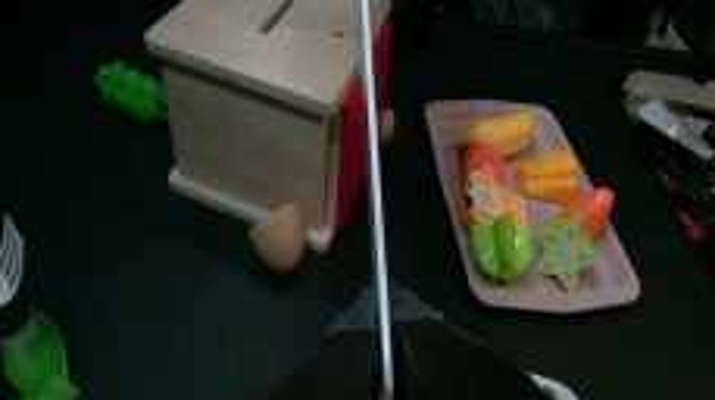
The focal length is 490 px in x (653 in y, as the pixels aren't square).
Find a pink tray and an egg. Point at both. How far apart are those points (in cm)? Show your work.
Pink tray: pixel (613, 282), depth ~ 42.1 cm
Egg: pixel (282, 239), depth ~ 35.9 cm
Difference in the image plane ~ 27.6 cm
Depth difference = 42.1 - 35.9 = 6.2 cm
Straight-line distance = sqrt(difference in the image plane**2 + depth difference**2) = sqrt(27.6**2 + 6.2**2) = 28.3 cm
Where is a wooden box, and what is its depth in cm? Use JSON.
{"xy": [257, 64], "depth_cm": 34.2}
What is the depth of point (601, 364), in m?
0.373
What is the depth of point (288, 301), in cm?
36.6
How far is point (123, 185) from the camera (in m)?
0.419
